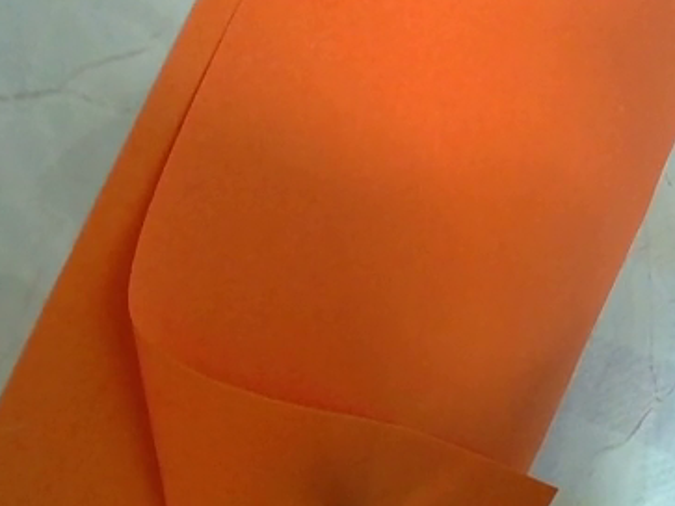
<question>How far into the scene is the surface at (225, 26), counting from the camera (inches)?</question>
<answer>From where the picture was taken, the surface at (225, 26) is about 2.6 inches away.</answer>
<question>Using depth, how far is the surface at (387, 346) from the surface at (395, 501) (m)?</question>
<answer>The Euclidean distance from the surface at (387, 346) to the surface at (395, 501) measures 0.023 metres.</answer>
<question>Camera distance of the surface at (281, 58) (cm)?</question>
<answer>Along the camera's viewing axis, the surface at (281, 58) is 7.0 centimetres out.</answer>
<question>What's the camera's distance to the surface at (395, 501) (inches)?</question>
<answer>The camera sees the surface at (395, 501) at a depth of 3.9 inches.</answer>
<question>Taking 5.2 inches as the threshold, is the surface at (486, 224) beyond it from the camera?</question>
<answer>nope</answer>
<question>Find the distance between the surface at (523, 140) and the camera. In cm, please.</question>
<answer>From the viewpoint of this photo, the surface at (523, 140) is 10.1 centimetres away.</answer>
